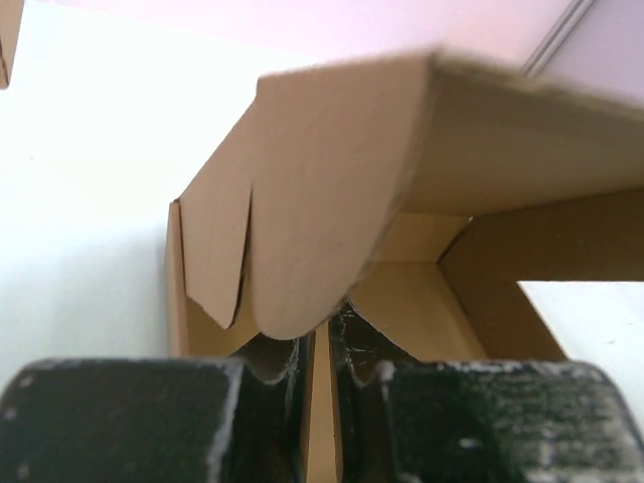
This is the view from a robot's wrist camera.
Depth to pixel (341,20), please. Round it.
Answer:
Estimated at 59 cm.
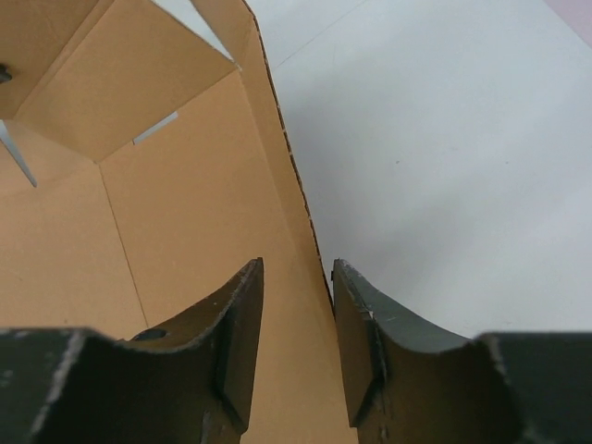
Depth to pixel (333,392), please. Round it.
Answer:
Estimated at 22 cm.
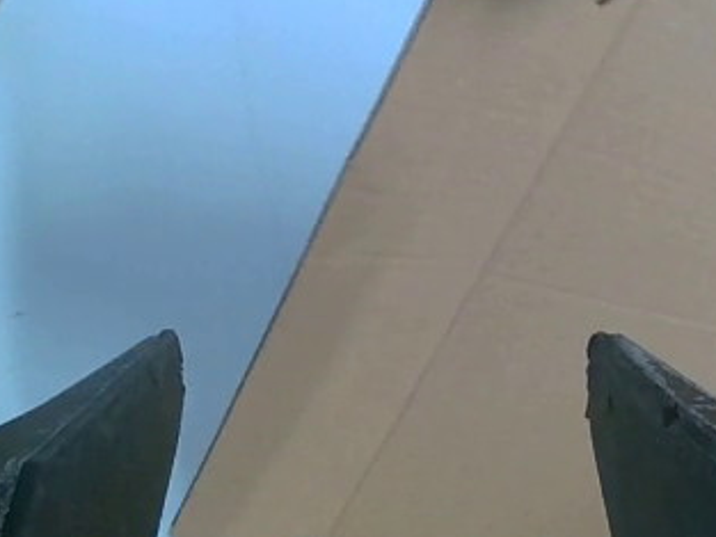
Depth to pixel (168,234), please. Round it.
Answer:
Estimated at 35 cm.
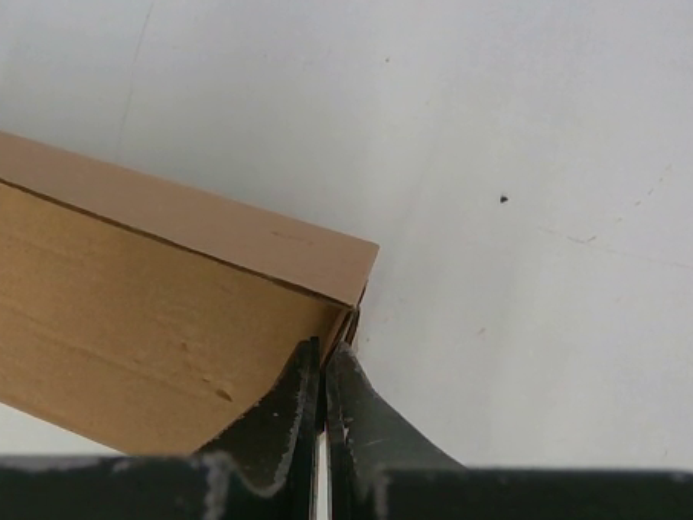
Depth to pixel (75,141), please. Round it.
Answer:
Estimated at 36 cm.
